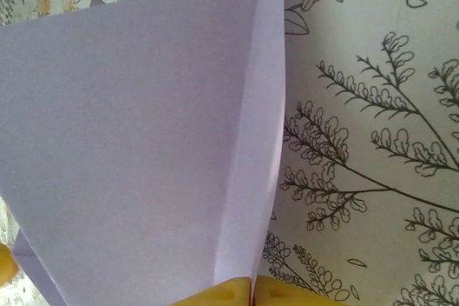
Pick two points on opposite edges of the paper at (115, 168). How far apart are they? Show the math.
Actual size ≈ 7.2 cm
Edge pixels: (4, 198), (280, 126)
Size in pixels = √((280 - 4)² + (198 - 126)²) = 285 px
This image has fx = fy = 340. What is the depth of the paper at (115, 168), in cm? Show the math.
Depth = focal length × actual size / size in pixels = 340 × 7.2 / 285 = 8.6 cm
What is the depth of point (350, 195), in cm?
8.4
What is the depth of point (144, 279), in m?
0.102
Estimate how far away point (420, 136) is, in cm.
7.2
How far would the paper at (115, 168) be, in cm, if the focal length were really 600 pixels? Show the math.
Depth = focal length × actual size / size in pixels = 600 × 7.2 / 285 = 15.2 cm
